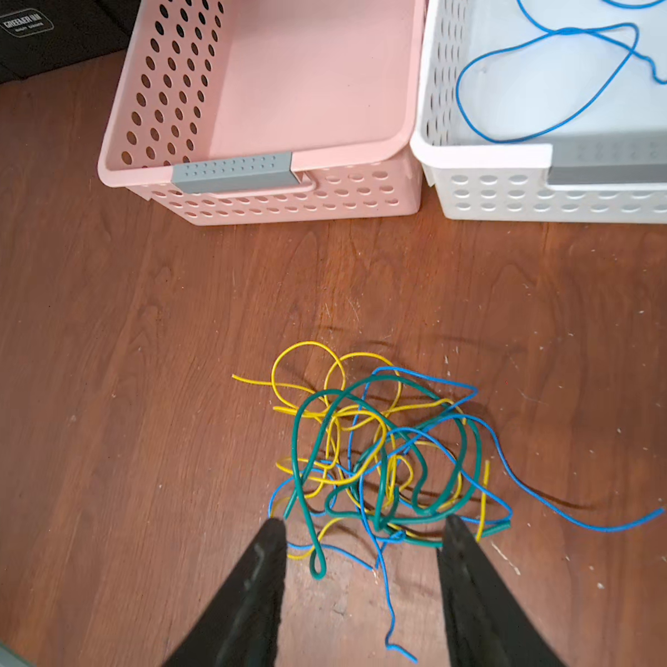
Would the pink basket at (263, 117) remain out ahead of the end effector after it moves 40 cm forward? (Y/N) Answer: N
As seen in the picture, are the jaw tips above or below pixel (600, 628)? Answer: above
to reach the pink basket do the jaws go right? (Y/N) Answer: N
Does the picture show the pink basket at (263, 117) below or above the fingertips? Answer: above
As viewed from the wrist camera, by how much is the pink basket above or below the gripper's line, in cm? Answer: up by 9.5 cm
